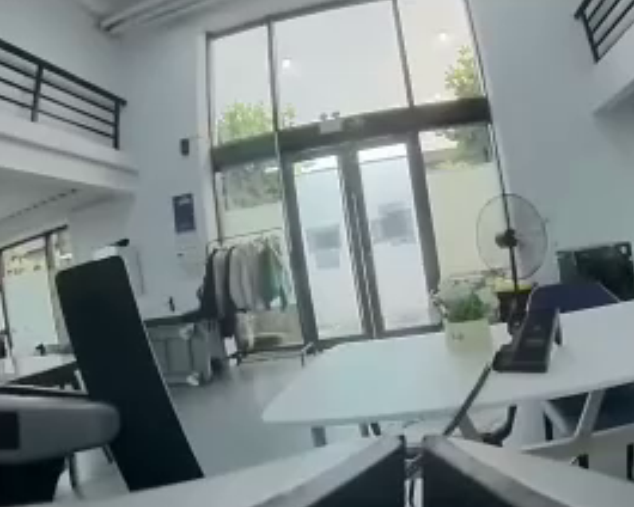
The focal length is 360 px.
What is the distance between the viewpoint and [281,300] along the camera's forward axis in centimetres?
418.1

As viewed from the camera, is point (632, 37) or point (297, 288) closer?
point (632, 37)

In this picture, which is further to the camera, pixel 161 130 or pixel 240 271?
pixel 161 130

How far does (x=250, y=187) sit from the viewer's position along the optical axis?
4671mm

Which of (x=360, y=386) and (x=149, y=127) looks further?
(x=149, y=127)

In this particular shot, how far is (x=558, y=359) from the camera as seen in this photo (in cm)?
62.1

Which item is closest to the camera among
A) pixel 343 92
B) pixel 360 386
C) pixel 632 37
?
pixel 360 386

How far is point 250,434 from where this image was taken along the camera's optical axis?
7.940ft

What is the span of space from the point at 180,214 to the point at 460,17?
14.309 ft

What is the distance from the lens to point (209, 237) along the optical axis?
4.54 metres

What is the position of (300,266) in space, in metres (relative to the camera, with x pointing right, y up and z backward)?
(-0.204, -0.157, -4.429)

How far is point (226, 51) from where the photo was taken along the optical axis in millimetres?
4917

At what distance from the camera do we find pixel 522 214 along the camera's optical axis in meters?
3.12

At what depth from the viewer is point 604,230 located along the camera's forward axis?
3180mm

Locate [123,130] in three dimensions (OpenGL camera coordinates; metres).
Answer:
(-2.781, 1.702, -4.979)

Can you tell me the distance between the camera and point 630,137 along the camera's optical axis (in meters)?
3.07

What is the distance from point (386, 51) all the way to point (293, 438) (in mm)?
4393

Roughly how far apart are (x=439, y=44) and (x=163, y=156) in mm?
3810

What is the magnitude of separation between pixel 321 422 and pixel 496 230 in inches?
126.44

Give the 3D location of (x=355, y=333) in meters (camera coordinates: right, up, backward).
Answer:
(0.432, -0.949, -4.224)

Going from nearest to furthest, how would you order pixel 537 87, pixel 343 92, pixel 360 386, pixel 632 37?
pixel 360 386 → pixel 632 37 → pixel 537 87 → pixel 343 92

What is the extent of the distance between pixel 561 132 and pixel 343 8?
3.31 meters

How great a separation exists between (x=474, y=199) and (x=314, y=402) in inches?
148.36
